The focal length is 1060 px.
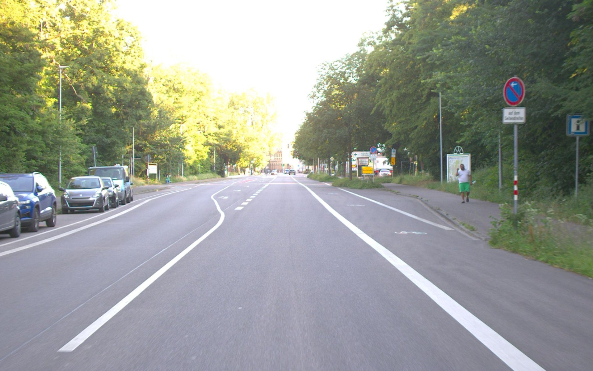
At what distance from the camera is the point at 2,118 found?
46.5 meters

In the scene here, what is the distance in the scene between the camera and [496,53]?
122 feet

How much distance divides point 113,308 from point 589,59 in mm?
20641

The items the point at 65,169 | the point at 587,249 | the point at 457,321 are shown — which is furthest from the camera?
the point at 65,169

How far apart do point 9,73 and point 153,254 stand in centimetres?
2911

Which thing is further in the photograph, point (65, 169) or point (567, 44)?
point (65, 169)

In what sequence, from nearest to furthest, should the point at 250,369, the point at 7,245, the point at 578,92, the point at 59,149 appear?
the point at 250,369
the point at 7,245
the point at 578,92
the point at 59,149

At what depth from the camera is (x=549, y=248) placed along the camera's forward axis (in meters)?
19.0

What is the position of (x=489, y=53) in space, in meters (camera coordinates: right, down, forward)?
(6.80, -4.42, 36.85)

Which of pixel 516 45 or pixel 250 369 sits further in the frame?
pixel 516 45

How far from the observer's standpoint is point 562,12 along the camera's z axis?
112 feet

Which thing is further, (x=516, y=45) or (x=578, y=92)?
(x=516, y=45)

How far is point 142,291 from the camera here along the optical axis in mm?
13407

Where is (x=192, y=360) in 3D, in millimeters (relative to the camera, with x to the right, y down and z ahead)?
(-827, 1445, 8612)

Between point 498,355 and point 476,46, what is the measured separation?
29.2 metres

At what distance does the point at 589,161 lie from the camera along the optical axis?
116 ft

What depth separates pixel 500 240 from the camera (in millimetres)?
22436

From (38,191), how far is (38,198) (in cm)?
47

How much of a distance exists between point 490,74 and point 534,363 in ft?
93.1

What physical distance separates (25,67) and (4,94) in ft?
10.1

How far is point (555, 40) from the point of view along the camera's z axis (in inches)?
1340

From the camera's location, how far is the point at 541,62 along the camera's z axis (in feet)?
113

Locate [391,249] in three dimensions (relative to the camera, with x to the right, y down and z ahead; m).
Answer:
(1.93, 1.34, 21.15)
